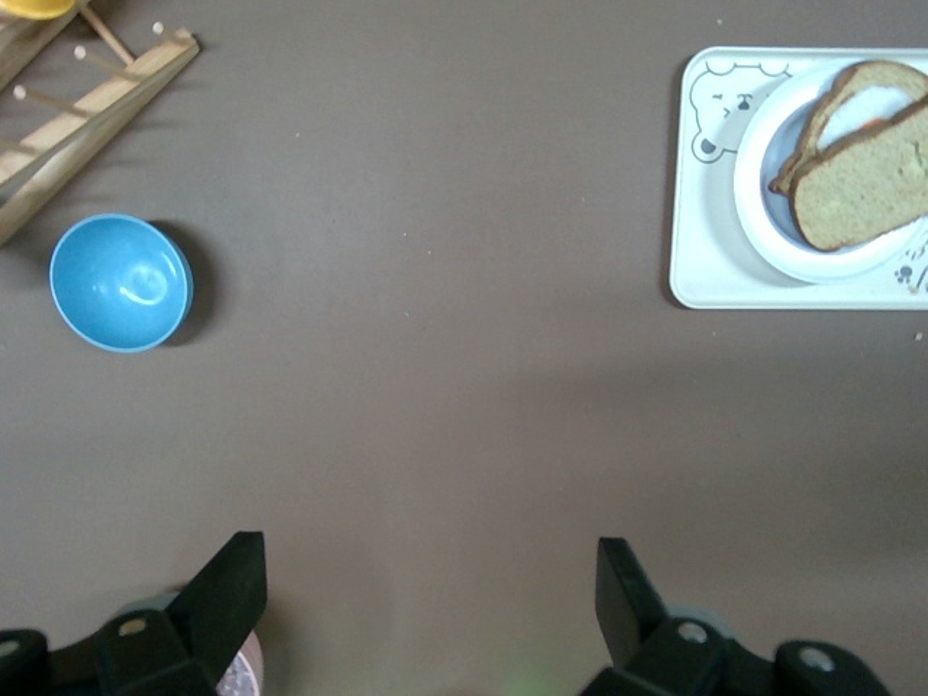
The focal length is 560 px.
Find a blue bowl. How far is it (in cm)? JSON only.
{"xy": [121, 279], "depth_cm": 58.4}
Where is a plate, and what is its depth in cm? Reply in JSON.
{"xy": [772, 137], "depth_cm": 59.4}
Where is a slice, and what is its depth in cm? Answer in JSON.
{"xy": [862, 189], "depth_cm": 54.9}
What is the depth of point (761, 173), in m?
0.60
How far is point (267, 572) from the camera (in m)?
0.66
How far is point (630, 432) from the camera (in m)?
0.64
